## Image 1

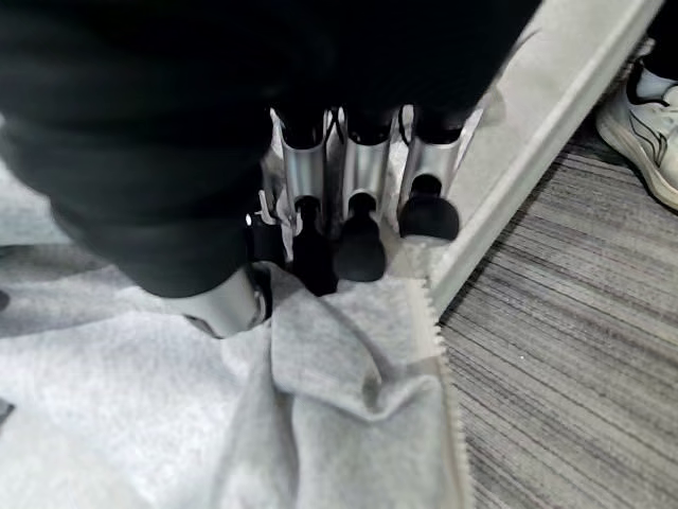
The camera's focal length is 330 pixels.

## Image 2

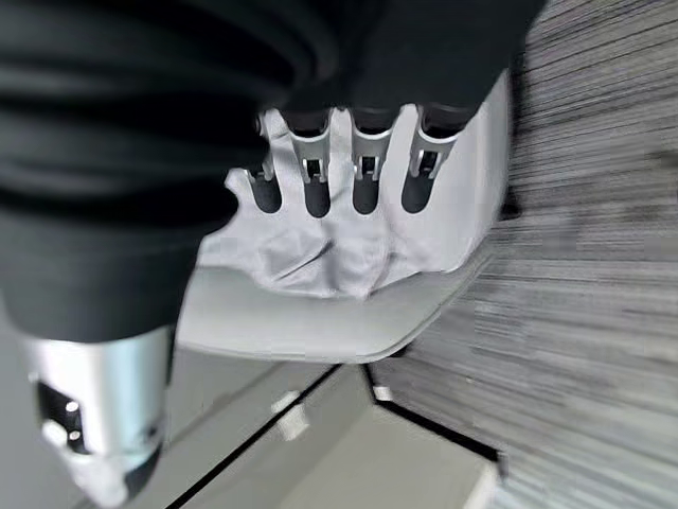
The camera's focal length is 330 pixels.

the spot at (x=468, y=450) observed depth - 105.8 cm
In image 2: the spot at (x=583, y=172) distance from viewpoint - 58.1 cm
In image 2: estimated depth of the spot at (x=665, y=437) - 70.8 cm
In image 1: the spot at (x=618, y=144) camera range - 48.9 cm
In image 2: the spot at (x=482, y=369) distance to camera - 96.0 cm
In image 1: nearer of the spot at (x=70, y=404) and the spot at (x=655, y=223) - the spot at (x=70, y=404)
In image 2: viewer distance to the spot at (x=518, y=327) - 81.8 cm
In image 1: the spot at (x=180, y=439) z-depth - 11.3 cm
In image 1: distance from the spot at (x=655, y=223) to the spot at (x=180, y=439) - 58.9 cm
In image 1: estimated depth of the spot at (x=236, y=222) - 7.4 cm
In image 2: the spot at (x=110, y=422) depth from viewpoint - 6.9 cm
